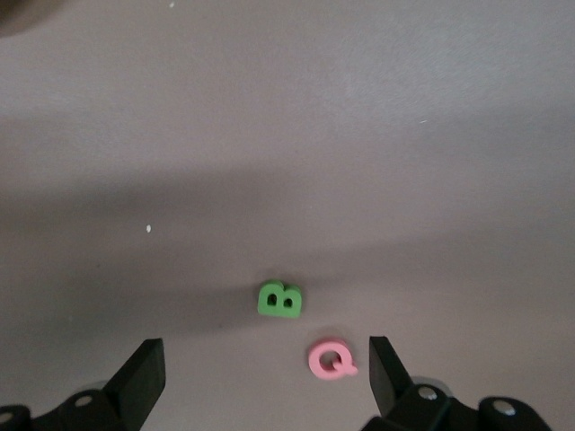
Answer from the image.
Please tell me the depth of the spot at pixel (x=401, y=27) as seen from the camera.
About 0.221 m.

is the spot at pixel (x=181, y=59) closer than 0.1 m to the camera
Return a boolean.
False

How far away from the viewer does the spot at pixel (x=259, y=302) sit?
About 0.254 m.

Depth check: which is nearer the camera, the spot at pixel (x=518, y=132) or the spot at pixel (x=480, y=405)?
The spot at pixel (x=480, y=405).

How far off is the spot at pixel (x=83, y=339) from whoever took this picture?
About 0.266 m.

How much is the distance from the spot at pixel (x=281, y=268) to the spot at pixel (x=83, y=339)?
About 0.164 m.

